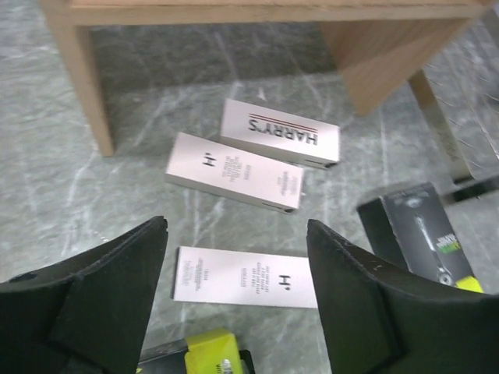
What's the span of the white box near (208, 167) along its longest direction?

roughly 16.6 centimeters

I'd like to know the width of the white box near (208, 167).

roughly 6.0 centimeters

What's the camera's distance to the white box near (208, 167)?

roughly 36.4 centimeters

